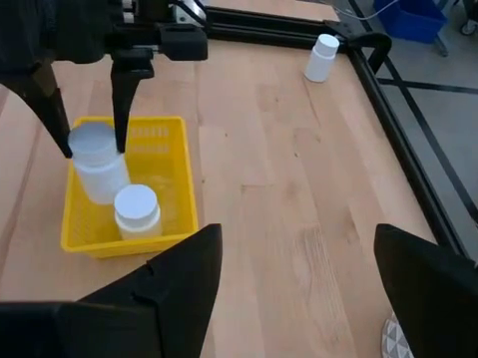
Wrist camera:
Prompt: The bottle located at (97, 159) length? Use centimeters. Roughly is fine. Just the number.
Response: 7

Prompt: How far is the bottle located at (97, 159) from me, looking through this camera? Use centimeters. Roughly is fine. Just the number.
Response: 25

Prompt: Which has more distance from the camera: the white cap located at (92, 136) or the basket located at (414, 20)?
Response: basket

